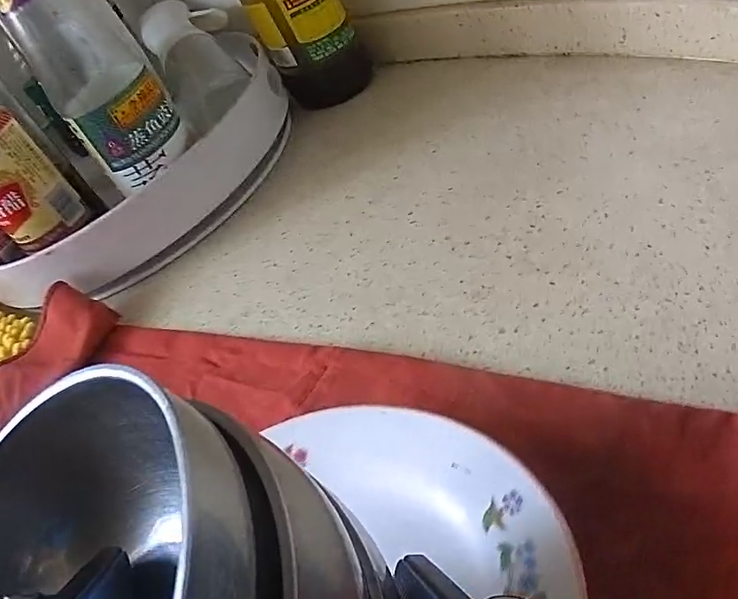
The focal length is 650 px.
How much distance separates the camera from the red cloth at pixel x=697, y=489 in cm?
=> 20.8 centimetres
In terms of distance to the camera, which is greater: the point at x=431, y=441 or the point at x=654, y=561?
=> The point at x=431, y=441
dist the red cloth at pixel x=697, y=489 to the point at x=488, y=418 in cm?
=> 8.9 centimetres
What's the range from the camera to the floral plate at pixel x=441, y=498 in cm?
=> 22.5 centimetres
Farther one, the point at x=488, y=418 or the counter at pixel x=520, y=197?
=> The counter at pixel x=520, y=197
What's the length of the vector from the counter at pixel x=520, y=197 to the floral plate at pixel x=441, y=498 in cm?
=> 19.2 centimetres
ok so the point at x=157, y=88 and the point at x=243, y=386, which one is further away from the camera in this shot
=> The point at x=157, y=88
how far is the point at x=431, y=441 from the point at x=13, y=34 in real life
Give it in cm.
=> 31.9 centimetres
